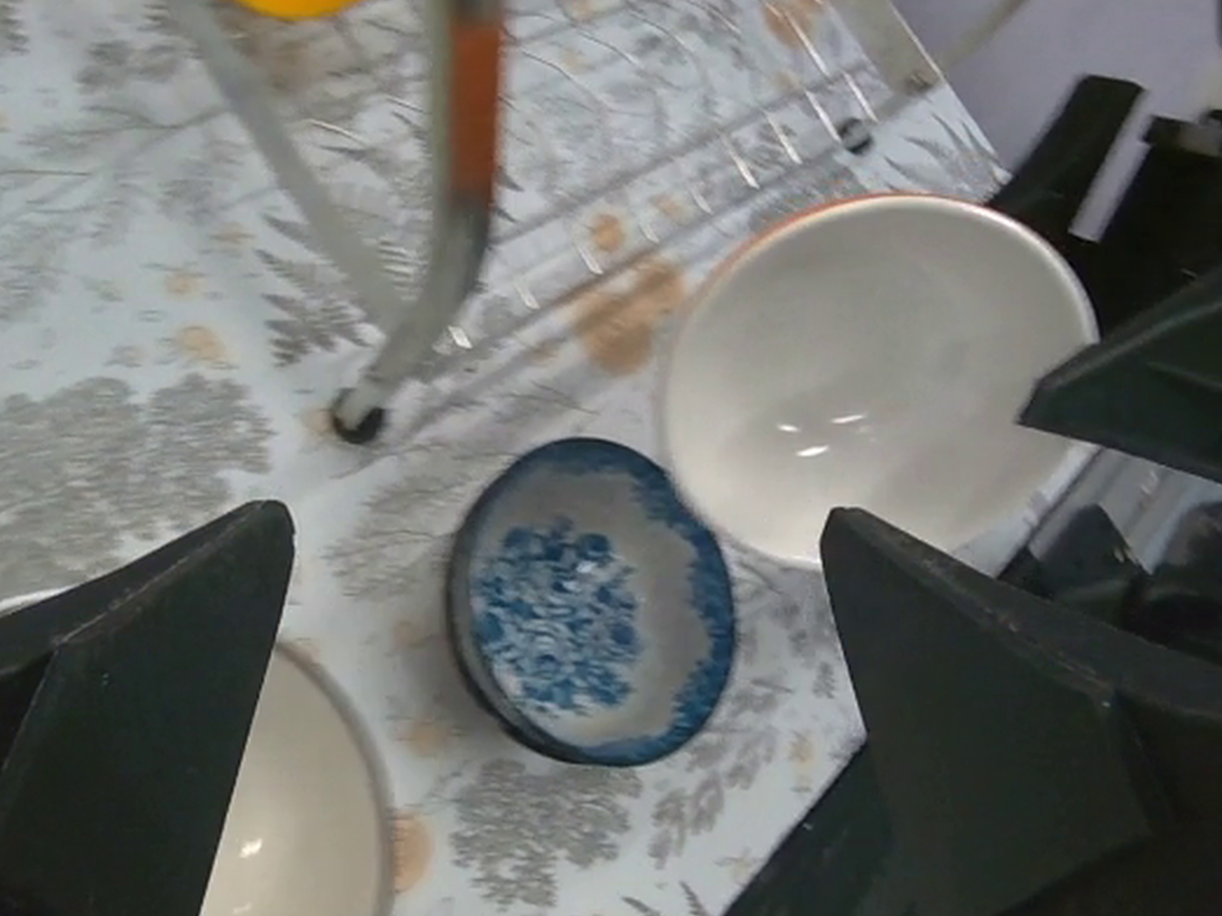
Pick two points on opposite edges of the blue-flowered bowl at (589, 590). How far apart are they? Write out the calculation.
True size ≈ 11.4 cm
Edge pixels: (493, 485), (688, 738)
Size in the image = √((688 - 493)² + (738 - 485)²) = 319 px
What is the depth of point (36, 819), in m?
0.079
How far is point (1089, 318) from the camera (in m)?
0.233
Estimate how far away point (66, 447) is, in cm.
33.4
